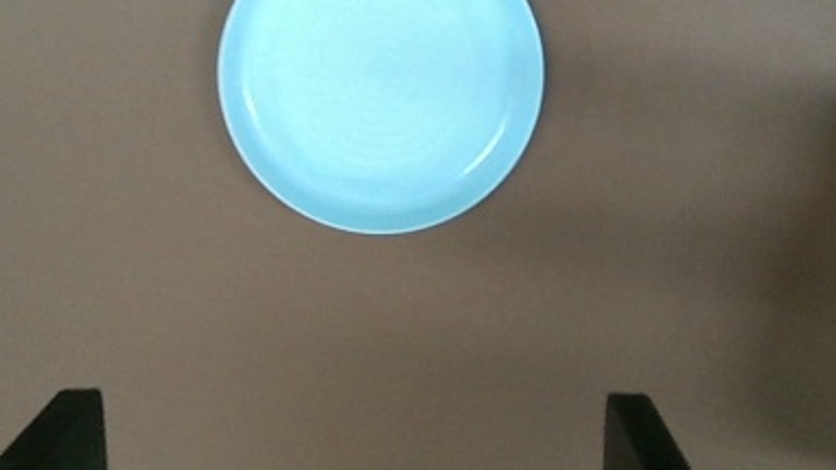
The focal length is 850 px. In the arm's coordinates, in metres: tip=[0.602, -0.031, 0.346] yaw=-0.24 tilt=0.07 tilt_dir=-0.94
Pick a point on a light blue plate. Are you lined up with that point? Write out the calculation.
Light blue plate: pixel (379, 79)
Going straight down, the gripper lands at: (359, 149)
Error right in the picture ≈ 0.014 m
Error up in the picture ≈ 0.041 m
Picture right, in the arm's axes = (cos(yaw), sin(yaw)) = (cos(-0.24), sin(-0.24)) = (0.971, -0.238)
Picture up, in the arm's axes = (-sin(yaw), cos(yaw)) = (0.238, 0.971)
Move = error right × picture right + error up × picture up = 0.014 × (0.971, -0.238) + 0.041 × (0.238, 0.971) = (0.023, 0.036) m
New position = tip + move = (0.602, -0.031) + (0.023, 0.036) = (0.625, 0.005) m
Length of the move = √(0.023² + 0.036²) = 0.043 m
Lined up (within 0.02 m)? 0.043 ≥ 0.02, so no
